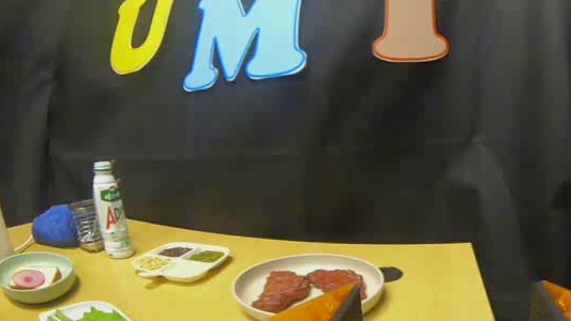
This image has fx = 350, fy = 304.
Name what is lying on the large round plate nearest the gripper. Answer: Two reddish-brown pieces that look like meat
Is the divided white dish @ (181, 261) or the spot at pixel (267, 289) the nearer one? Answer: The spot at pixel (267, 289)
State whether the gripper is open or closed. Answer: The gripper is open, with its two fingers spread apart.
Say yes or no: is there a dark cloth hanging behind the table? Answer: Yes
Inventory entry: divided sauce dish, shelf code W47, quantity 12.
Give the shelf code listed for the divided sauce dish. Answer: W47
